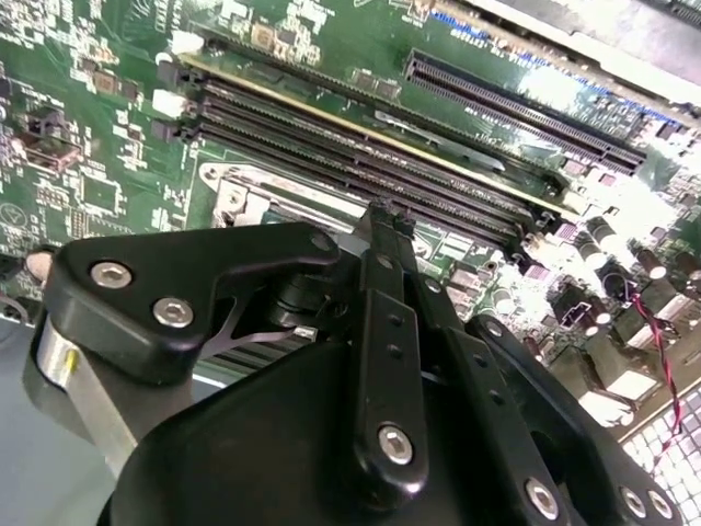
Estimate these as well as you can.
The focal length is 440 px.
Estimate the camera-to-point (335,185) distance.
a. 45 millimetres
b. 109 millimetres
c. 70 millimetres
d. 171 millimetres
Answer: d
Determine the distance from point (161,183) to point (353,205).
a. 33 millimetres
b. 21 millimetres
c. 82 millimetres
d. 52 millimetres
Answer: c
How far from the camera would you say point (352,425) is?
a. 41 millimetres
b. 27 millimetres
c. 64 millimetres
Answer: c
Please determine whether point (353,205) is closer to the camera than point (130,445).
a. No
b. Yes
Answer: a
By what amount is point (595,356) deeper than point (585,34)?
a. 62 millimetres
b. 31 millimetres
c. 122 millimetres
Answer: c
